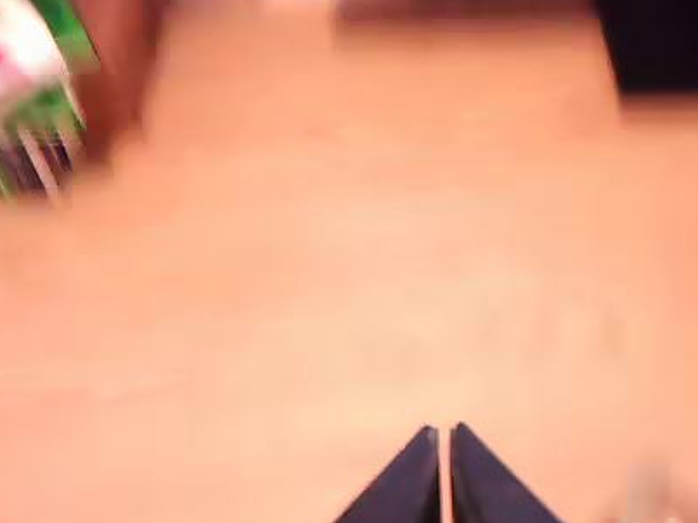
1. I'd like the distance from the camera to the spot at (220, 174).
(1) 156 in
(2) 17 in
(3) 36 in
(4) 75 in
(2) 17 in
2. The spot at (64, 234) or the spot at (574, 503), which one's closer?
(1) the spot at (64, 234)
(2) the spot at (574, 503)
(2) the spot at (574, 503)
3. Let me know the depth of the spot at (541, 37).
(1) 10 in
(2) 20 in
(3) 40 in
(2) 20 in
4. Checking: how far is the spot at (78, 160) from my camera right now?
(1) 18 in
(2) 37 in
(1) 18 in
5. depth of the spot at (286, 312)
(1) 15 in
(2) 7 in
(1) 15 in
6. How far into the scene is the spot at (246, 68), counting from the camera?
(1) 20 in
(2) 11 in
(1) 20 in
7. How far does the spot at (78, 160) sit from the spot at (541, 37)?
(1) 12 in
(2) 21 in
(1) 12 in
